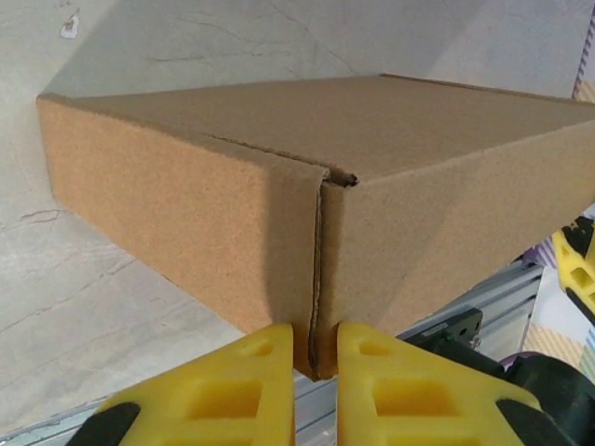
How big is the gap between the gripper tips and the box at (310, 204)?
3 centimeters
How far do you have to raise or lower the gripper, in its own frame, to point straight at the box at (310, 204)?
up 3 centimeters
